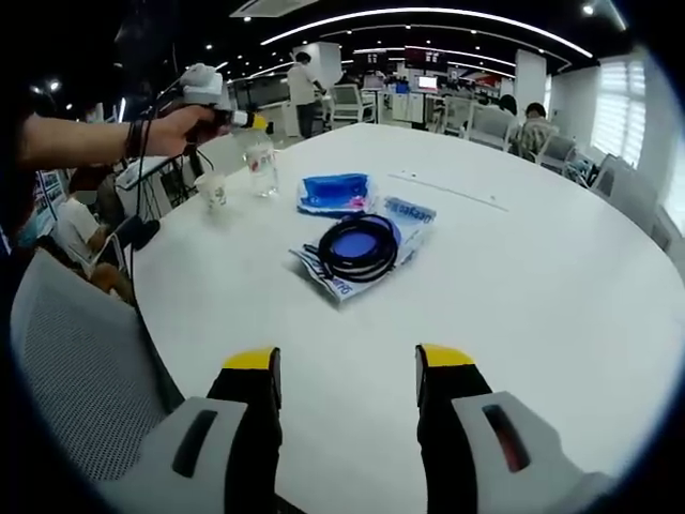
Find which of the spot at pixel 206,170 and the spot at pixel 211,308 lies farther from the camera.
spot at pixel 206,170
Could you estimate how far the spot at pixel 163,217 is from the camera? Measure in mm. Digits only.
463
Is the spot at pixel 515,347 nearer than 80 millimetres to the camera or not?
No.
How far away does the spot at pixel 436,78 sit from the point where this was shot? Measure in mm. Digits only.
2187
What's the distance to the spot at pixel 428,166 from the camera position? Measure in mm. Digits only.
554
